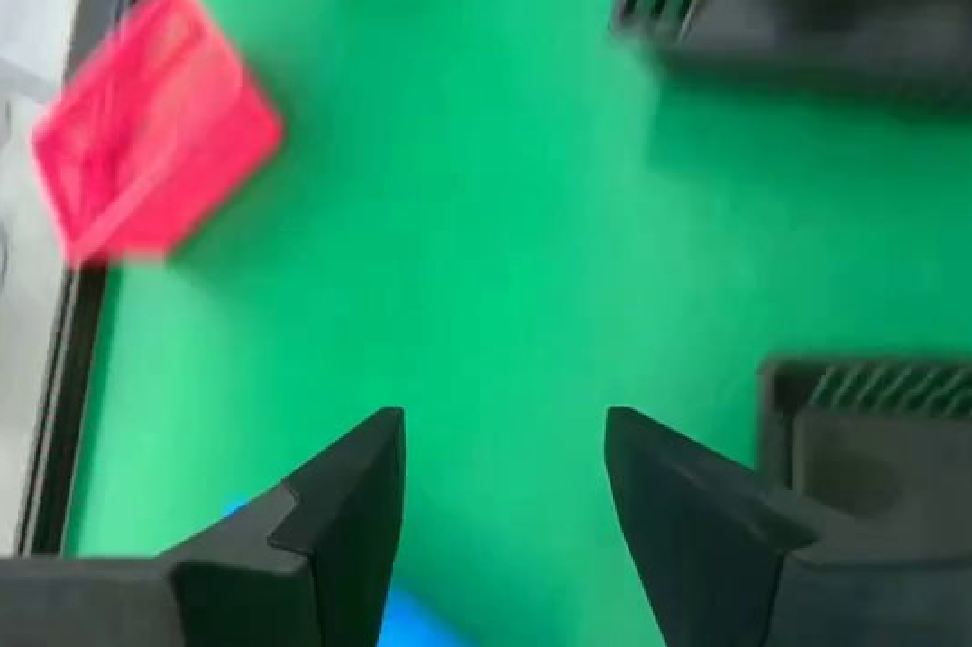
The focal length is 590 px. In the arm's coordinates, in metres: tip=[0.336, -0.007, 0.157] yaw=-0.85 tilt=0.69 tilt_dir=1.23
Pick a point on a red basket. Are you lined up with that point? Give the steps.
Red basket: pixel (155, 134)
Spot straight below the gripper: (619, 453)
Error right in the image ≈ -0.304 m
Error up in the image ≈ 0.226 m
Image right, in the arm's axes = (cos(yaw), sin(yaw)) = (cos(-0.85), sin(-0.85)) = (0.660, -0.751)
Image up, in the arm's axes = (-sin(yaw), cos(yaw)) = (0.751, 0.660)
Move = error right × image right + error up × image up = -0.304 × (0.660, -0.751) + 0.226 × (0.751, 0.660) = (-0.031, 0.377) m
Goal = tip + move = (0.336, -0.007) + (-0.031, 0.377) = (0.305, 0.370) m
Length of the move = √((-0.031)² + 0.377²) = 0.378 m
Lined up (within 0.02 m)? 0.378 ≥ 0.02, so no
